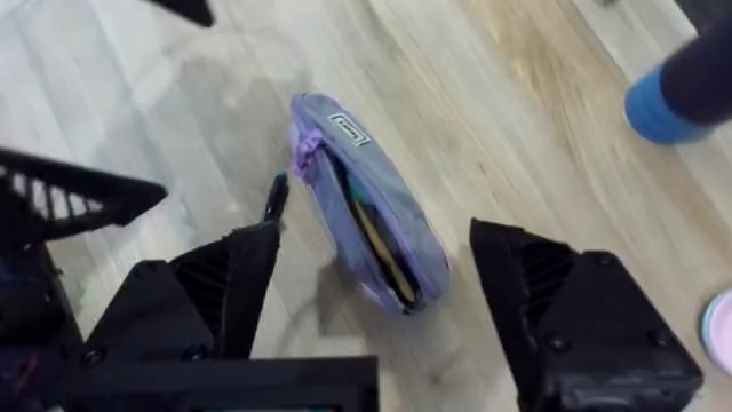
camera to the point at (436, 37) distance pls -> 17.4 in
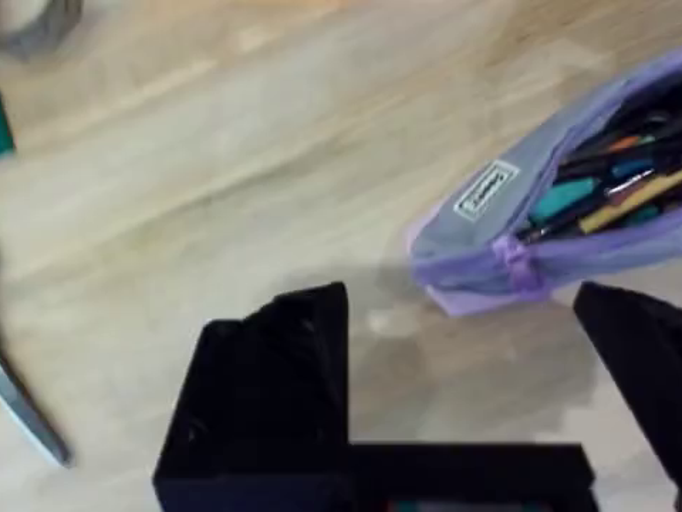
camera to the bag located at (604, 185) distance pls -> 11.9 in
